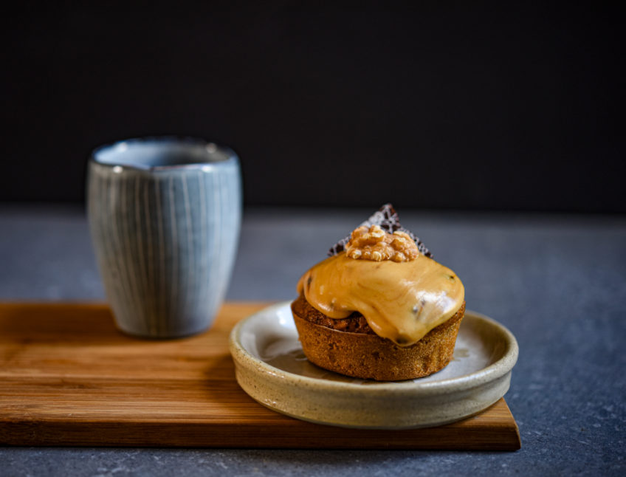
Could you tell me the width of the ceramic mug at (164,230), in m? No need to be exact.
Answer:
About 0.07 meters.
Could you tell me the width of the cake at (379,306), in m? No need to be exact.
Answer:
About 0.07 meters.
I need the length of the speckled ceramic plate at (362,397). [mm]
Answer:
About 109 millimeters.
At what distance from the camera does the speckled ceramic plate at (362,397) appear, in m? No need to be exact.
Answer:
About 0.42 meters.
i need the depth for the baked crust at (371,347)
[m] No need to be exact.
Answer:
About 0.45 meters.
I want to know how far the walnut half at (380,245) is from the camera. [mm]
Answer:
About 464 millimeters.
